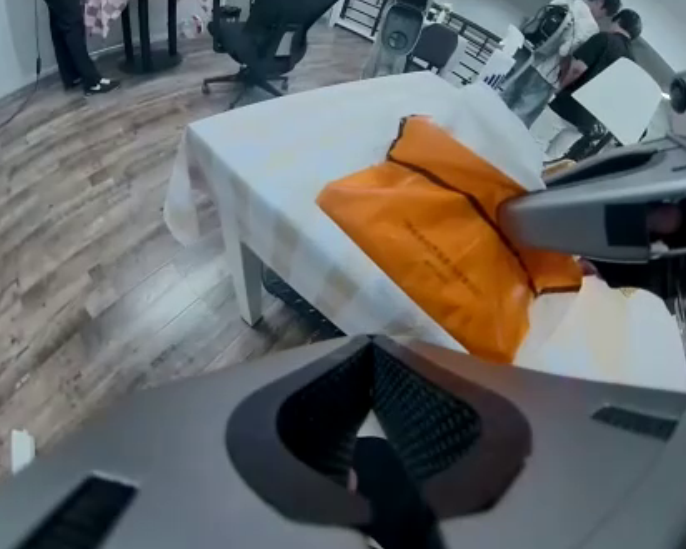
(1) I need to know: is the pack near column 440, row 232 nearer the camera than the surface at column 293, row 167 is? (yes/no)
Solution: Yes
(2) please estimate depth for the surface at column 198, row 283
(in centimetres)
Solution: Around 84.5 cm
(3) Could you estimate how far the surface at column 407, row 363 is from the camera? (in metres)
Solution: Around 0.088 m
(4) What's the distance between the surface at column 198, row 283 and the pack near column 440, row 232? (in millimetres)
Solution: Around 914 mm
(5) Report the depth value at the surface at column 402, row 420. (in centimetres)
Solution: Around 9.4 cm
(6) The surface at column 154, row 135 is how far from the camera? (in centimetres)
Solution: Around 102.2 cm
